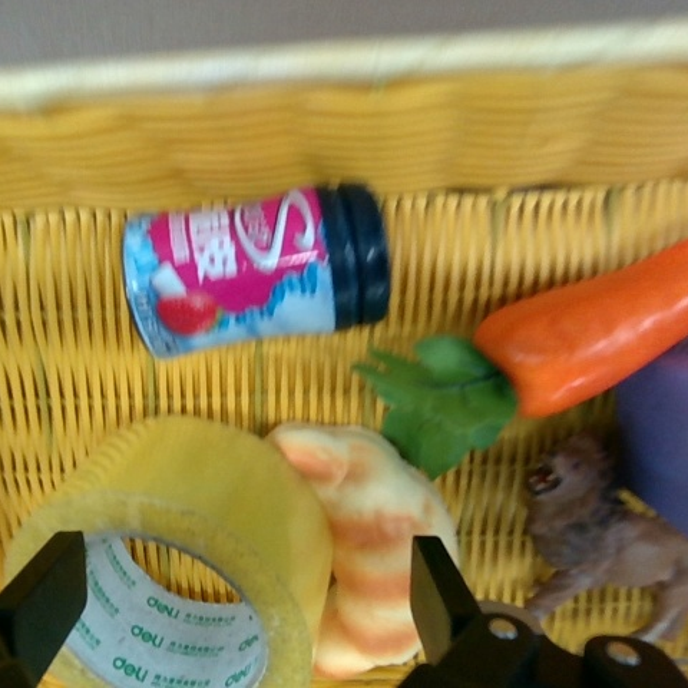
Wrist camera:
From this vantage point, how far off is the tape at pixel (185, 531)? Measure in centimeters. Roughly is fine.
17 centimeters.

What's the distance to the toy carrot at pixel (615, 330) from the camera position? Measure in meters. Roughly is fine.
0.18 meters.

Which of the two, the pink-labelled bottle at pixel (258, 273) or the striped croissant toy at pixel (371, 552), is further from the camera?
The striped croissant toy.

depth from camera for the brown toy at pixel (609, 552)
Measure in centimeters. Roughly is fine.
21 centimeters.

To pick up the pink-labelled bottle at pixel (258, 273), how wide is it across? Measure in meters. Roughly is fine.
0.04 meters.

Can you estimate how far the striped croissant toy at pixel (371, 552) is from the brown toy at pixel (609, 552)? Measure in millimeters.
91 millimeters.

